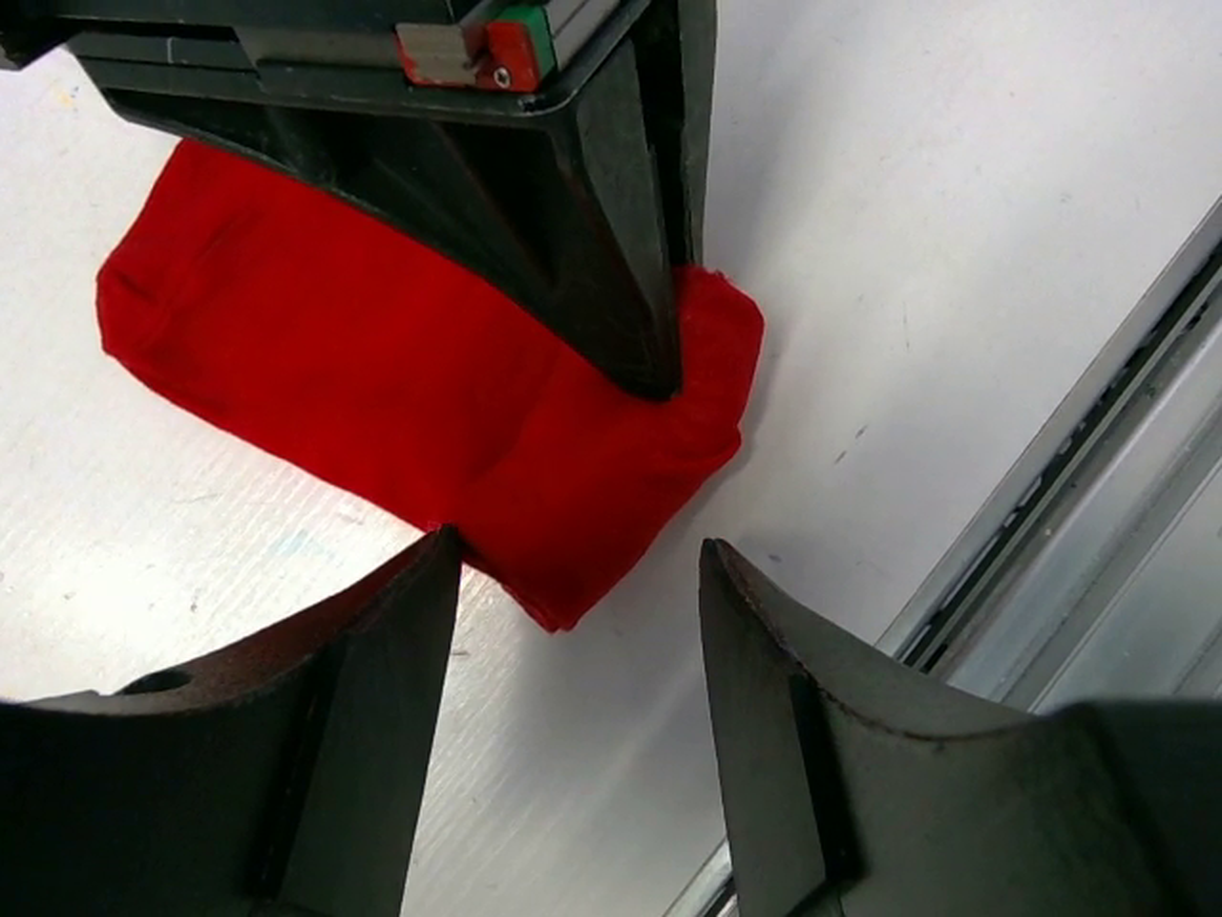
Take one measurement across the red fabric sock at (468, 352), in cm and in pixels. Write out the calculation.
True size ~ 15.1 cm
Endpoints: (167, 169), (696, 490)
Apparent size = sqrt((696 - 167)**2 + (490 - 169)**2) = 619 px
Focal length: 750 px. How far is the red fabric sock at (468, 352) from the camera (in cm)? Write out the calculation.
Depth = focal length * true size / apparent size = 750 * 15.1 / 619 = 18.3 cm
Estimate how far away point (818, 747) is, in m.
0.067
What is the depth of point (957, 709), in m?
0.068
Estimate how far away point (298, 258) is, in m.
0.184
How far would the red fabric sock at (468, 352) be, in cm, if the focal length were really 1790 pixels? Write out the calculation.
Depth = focal length * true size / apparent size = 1790 * 15.1 / 619 = 43.7 cm
